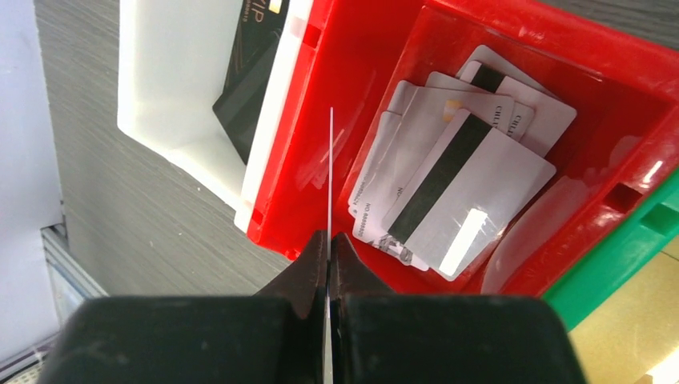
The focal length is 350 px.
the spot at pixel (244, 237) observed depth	31.3 cm
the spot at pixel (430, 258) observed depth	20.5 cm
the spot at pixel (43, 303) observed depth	68.6 cm
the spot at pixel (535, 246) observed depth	11.5 cm
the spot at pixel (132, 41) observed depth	18.7 cm
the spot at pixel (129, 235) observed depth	43.4 cm
